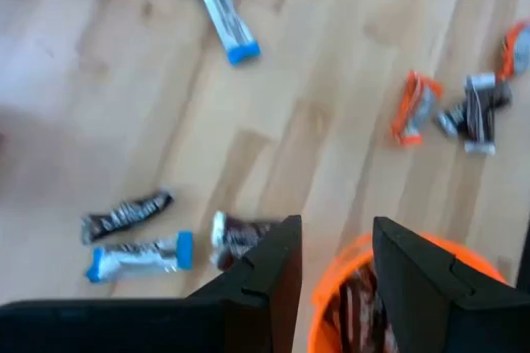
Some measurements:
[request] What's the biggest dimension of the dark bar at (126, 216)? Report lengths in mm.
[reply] 82
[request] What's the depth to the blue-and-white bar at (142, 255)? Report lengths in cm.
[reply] 28.2
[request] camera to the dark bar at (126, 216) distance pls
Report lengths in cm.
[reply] 28.9
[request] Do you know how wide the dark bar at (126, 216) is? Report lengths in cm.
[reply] 2.3
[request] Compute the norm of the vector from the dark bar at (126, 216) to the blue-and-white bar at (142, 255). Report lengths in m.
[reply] 0.038
